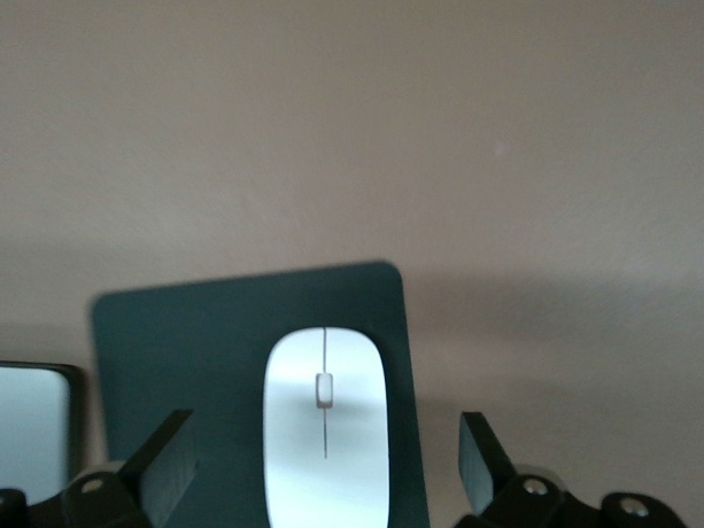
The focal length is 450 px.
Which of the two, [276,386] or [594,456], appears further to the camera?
[594,456]

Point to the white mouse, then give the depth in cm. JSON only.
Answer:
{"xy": [326, 429], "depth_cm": 19.6}

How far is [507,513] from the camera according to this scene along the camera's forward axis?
0.093 metres

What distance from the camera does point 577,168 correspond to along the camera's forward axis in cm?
22.2

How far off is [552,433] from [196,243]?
204 mm

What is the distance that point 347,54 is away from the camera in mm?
225

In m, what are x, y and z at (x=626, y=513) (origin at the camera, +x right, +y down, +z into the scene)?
(0.059, 0.054, 0.093)

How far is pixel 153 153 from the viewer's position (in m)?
0.227

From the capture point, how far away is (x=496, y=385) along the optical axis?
22.3cm

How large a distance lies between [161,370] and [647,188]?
0.861ft

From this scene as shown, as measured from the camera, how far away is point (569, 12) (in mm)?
222

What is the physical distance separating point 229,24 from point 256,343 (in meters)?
0.163

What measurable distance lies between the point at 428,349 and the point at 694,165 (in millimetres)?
162

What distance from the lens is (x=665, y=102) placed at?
22.1cm

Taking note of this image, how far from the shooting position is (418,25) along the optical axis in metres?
0.224

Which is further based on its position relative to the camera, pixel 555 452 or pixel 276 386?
pixel 555 452

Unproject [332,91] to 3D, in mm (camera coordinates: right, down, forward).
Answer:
(-10, -87, 225)
